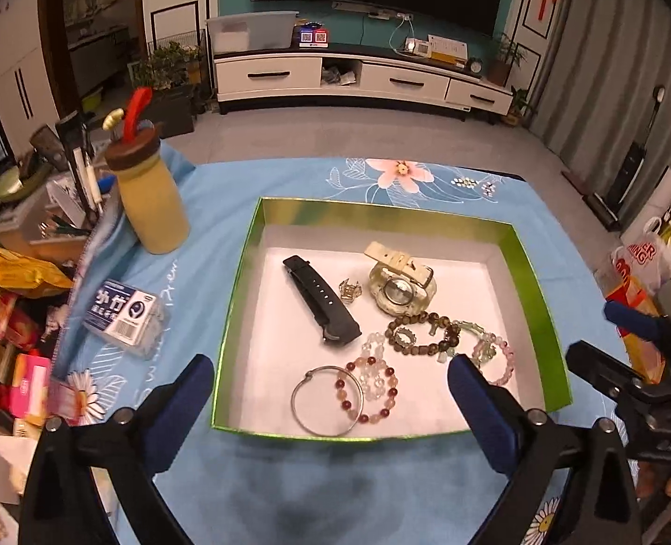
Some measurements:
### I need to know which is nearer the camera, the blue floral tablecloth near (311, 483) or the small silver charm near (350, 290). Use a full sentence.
Of the blue floral tablecloth near (311, 483) and the small silver charm near (350, 290), the lower depth value goes to the blue floral tablecloth.

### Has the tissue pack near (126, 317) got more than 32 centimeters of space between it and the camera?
No

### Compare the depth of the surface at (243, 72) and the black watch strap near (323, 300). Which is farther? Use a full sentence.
Comparing how far the surface at (243, 72) and the black watch strap near (323, 300) are from the camera, the farther is the surface at (243, 72).

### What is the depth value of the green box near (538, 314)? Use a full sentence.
The camera depth at the green box near (538, 314) is 22.3 centimeters.

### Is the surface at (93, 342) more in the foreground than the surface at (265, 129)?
Yes

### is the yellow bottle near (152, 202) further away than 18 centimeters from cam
Yes

